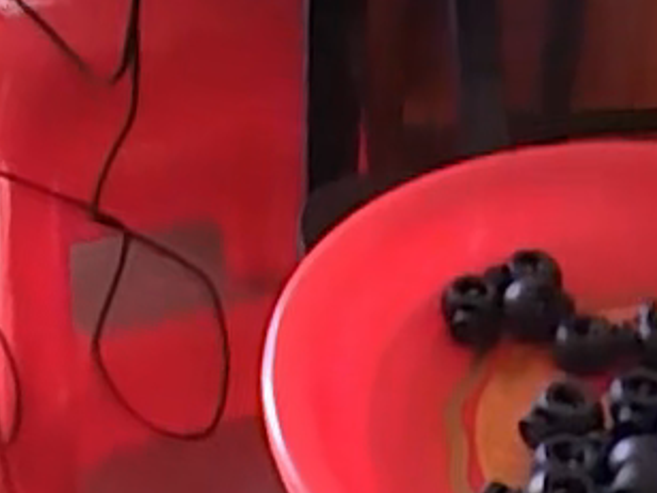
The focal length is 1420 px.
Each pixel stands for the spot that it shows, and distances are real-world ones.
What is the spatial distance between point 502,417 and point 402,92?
0.371 m

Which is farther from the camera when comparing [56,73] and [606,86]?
[56,73]

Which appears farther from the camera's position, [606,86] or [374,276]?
[606,86]

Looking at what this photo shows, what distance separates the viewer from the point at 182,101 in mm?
1340

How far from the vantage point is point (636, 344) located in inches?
16.18

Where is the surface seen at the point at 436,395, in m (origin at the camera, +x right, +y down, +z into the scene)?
(0.031, 0.044, 0.433)

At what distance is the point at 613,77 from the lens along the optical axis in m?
0.845

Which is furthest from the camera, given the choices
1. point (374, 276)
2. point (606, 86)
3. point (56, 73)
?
point (56, 73)

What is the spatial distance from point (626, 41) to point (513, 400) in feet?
1.439

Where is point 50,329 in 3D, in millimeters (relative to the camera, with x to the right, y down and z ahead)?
(-238, 71, 1207)

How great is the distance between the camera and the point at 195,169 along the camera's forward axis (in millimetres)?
1452

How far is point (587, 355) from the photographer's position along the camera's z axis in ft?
1.359

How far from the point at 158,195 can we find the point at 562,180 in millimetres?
1112

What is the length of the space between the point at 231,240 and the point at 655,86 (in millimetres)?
760

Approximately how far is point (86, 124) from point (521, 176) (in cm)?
57.9

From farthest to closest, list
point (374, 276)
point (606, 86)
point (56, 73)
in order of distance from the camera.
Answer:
point (56, 73) → point (606, 86) → point (374, 276)

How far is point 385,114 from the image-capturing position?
2.582 ft

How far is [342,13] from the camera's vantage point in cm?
71.2

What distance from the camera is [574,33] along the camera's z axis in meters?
0.796

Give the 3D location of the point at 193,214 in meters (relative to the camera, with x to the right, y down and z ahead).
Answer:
(-0.149, -0.035, 1.554)

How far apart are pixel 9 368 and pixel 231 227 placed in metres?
0.412

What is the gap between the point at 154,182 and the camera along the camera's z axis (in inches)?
59.81

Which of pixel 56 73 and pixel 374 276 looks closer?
pixel 374 276
